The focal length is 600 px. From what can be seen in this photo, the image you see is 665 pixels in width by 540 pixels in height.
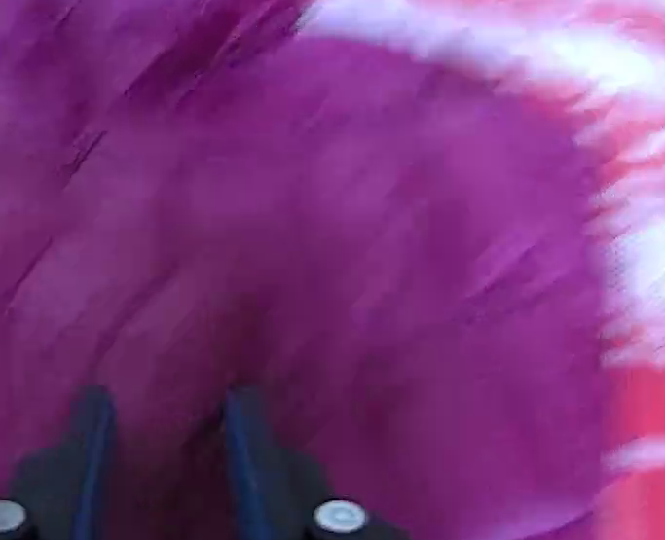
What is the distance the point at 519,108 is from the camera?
23.7 cm

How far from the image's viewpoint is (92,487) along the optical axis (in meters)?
0.084

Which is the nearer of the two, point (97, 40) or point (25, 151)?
point (25, 151)

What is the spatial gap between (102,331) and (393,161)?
11.9cm

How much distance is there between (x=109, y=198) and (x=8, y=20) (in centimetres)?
15.1

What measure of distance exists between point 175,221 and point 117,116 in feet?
0.304

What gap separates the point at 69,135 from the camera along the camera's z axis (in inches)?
9.83

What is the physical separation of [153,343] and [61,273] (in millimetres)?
46

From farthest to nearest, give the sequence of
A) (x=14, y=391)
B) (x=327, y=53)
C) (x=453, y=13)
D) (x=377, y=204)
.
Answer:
(x=453, y=13) → (x=327, y=53) → (x=377, y=204) → (x=14, y=391)

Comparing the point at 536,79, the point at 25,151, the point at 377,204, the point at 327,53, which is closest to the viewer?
the point at 377,204

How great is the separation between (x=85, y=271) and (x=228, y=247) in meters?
0.048

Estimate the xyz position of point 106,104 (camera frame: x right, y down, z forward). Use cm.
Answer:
(-10.6, -8.0, 26.3)

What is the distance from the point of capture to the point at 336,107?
0.801ft

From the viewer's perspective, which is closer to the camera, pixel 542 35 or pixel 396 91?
pixel 396 91

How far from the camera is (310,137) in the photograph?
0.763 ft

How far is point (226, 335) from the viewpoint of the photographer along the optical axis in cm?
17.3

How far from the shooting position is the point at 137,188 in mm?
212

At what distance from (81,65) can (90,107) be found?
2.9 centimetres

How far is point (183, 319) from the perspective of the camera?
0.571 feet

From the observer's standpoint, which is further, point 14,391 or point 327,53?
point 327,53

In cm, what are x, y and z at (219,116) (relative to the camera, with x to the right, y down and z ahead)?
(-4.8, -6.7, 25.1)

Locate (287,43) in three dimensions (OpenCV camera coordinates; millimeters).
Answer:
(-18, -112, 282)

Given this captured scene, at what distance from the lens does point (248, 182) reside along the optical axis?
8.34 inches
